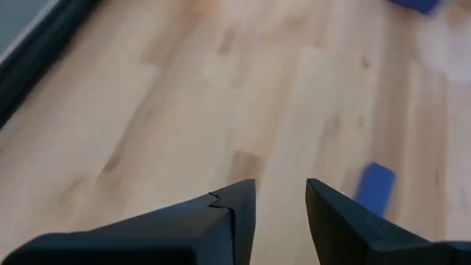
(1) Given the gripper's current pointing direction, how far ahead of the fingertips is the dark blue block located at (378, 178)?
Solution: 4.8 inches
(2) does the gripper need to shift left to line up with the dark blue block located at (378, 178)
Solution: No
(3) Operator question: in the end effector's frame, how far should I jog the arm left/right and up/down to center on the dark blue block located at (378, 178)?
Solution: Right: 4.1 inches, then down: 2.2 inches
